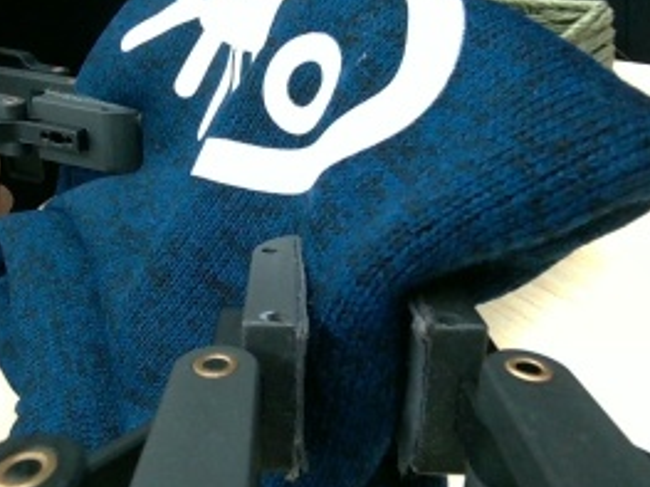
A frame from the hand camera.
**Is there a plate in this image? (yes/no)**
No

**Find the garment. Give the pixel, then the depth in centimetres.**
344,179, 9.8 cm

